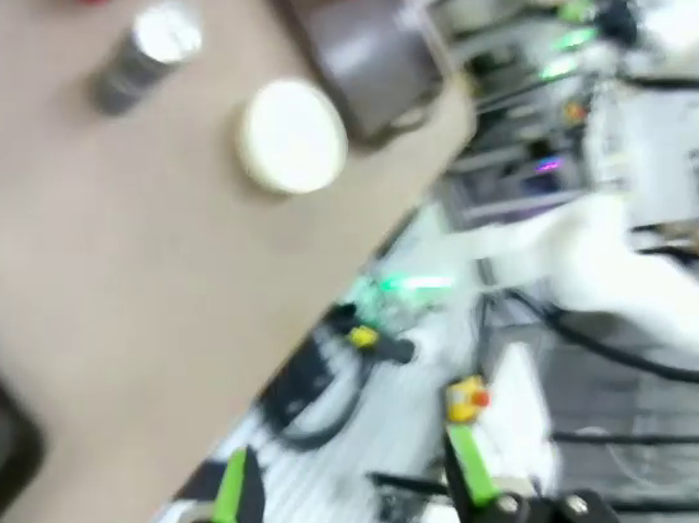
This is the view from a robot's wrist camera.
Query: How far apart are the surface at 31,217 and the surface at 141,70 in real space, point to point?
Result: about 14.5 cm
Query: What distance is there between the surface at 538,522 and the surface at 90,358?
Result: about 36.1 cm
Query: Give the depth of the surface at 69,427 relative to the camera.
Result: about 31.0 cm
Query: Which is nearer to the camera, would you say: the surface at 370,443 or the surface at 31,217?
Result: the surface at 31,217
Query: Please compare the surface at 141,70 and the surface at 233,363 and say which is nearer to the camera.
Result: the surface at 141,70
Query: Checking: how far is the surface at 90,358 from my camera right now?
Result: about 33.5 cm
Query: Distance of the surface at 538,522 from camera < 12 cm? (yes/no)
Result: yes
